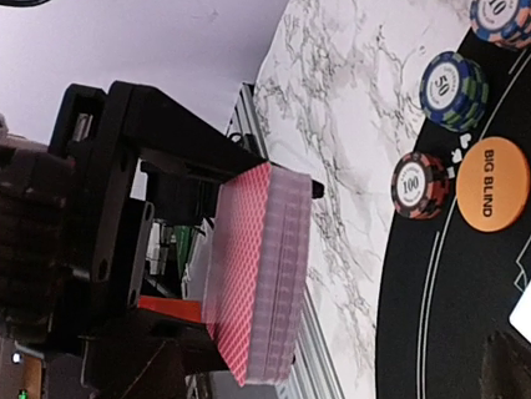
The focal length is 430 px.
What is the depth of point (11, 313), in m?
0.053
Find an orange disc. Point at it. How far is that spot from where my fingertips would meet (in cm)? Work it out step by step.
Where the fingertips would meet: pixel (334, 363), depth ≈ 9.4 cm
Orange disc: pixel (494, 178), depth ≈ 20.8 cm
Ahead = object depth - fingertip depth = 20.8 - 9.4 = 11.4 cm
Right of the fingertips ≈ 8.3 cm
Down from the fingertips ≈ -3.5 cm
Distance = √(ahead² + right² + down²) = √(11.4² + 8.3² + (-3.5)²) = 14.5 cm
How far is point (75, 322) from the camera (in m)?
0.124
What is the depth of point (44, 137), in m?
0.656
